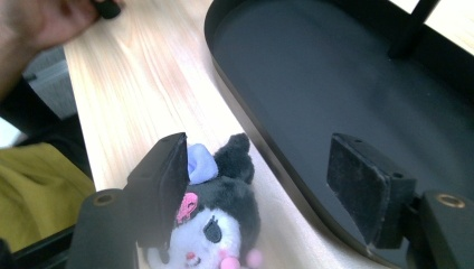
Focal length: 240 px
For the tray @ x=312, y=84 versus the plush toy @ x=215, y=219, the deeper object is the tray.
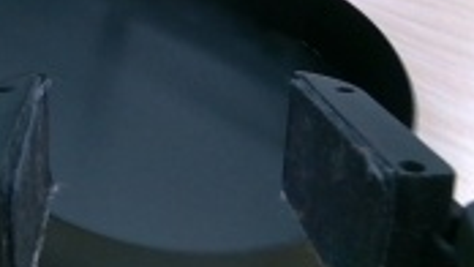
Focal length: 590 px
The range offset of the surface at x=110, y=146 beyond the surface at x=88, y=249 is 5.1 cm.
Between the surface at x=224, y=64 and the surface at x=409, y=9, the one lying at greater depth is the surface at x=409, y=9.
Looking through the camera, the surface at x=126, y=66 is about 23.3 cm away.
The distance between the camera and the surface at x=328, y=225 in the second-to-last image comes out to 16.1 cm.
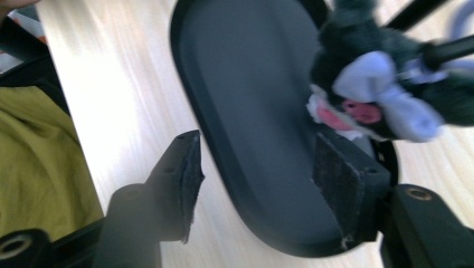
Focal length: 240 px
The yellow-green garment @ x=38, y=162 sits 30.7 cm from the camera.
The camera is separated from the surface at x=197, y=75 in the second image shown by 23.5 cm.
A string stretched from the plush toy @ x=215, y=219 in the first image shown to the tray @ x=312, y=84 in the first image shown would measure 14.4 cm.
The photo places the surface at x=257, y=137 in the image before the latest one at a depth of 21.7 cm.
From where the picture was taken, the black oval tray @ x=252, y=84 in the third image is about 25.3 cm away.
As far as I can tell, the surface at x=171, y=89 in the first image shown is 23.2 cm from the camera.
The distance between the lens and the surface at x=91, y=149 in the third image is 26.7 cm.
